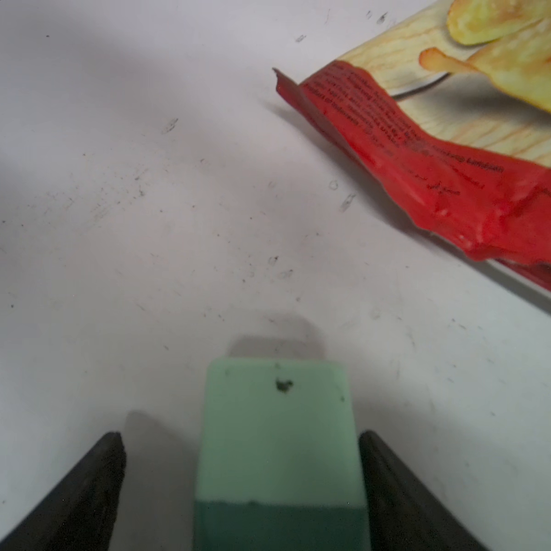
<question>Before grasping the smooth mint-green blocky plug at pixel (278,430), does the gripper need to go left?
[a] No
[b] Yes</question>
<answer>a</answer>
